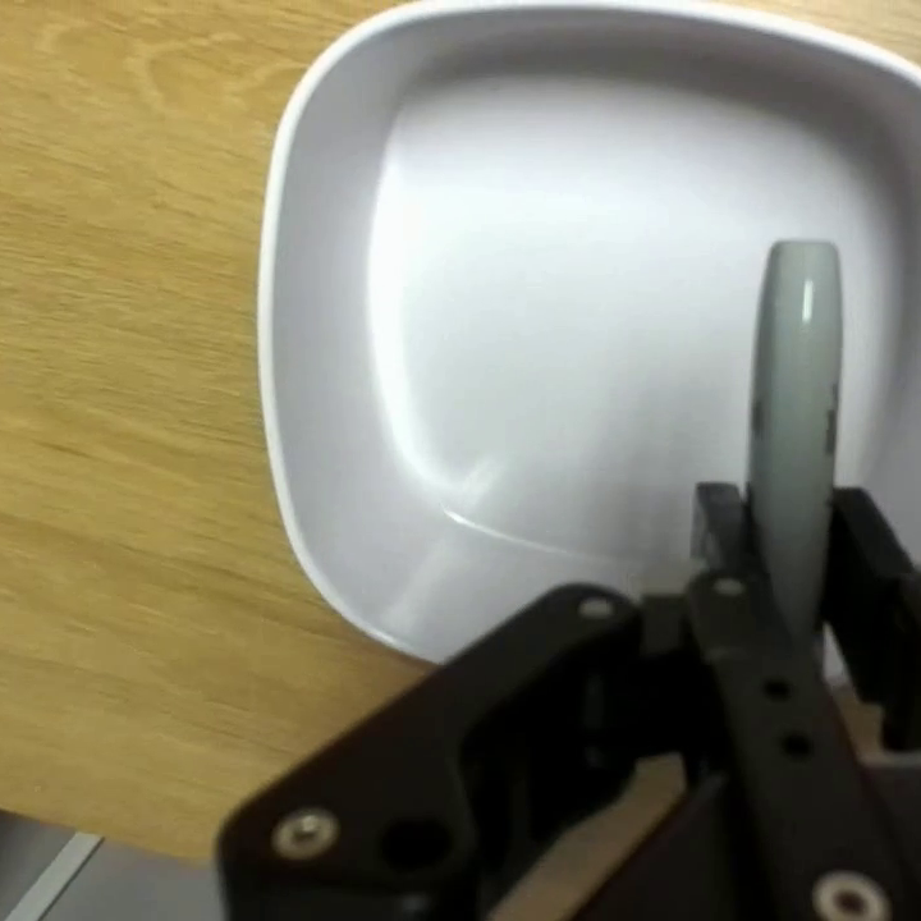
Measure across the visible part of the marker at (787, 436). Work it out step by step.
Real size ≈ 1.4 cm
Endpoints: (750, 434), (835, 439)
Apparent size = √((835 − 750)² + (439 − 434)²) = 85 px
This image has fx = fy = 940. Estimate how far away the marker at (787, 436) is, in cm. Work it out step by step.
Distance = focal length × real size ÷ apparent size = 940 × 1.4 ÷ 85 = 15.5 cm
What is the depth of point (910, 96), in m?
0.214
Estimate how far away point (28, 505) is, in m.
0.336
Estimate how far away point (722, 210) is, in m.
0.268
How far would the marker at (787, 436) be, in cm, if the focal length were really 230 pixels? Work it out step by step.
Distance = focal length × real size ÷ apparent size = 230 × 1.4 ÷ 85 = 3.8 cm
